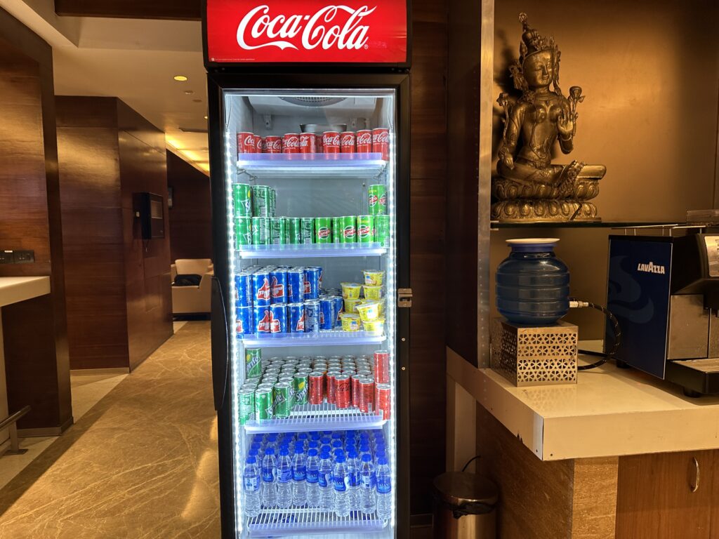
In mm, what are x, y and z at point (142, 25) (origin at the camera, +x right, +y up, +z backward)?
(-1468, 1653, -3004)

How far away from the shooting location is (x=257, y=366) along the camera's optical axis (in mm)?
1996

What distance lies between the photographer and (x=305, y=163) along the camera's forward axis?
1728 mm

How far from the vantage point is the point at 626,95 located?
7.15ft

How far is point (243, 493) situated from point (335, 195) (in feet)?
4.39

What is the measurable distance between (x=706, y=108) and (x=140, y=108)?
5.20 metres

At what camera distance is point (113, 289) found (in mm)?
4867

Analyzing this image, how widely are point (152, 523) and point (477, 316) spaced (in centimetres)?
203

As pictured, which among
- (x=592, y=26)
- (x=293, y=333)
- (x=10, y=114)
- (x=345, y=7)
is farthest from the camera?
(x=10, y=114)

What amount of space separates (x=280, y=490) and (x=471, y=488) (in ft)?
2.61

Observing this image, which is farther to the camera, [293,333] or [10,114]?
[10,114]

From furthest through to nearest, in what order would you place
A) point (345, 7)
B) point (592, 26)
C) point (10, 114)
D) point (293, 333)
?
point (10, 114) → point (592, 26) → point (293, 333) → point (345, 7)

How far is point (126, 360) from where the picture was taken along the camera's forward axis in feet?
16.2

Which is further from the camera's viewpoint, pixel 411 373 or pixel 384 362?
pixel 411 373

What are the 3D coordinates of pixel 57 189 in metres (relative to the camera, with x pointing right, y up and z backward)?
(-2.40, 0.64, -3.52)

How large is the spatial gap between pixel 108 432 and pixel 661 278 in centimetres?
376

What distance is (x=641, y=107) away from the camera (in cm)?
219

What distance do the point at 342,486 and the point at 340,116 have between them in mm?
1586

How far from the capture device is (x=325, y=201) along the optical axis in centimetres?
211

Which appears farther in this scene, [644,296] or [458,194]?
[458,194]

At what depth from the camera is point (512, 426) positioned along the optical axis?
150 centimetres

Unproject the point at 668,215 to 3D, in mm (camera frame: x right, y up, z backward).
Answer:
(1554, 274, -2232)

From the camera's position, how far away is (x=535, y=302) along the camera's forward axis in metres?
1.60
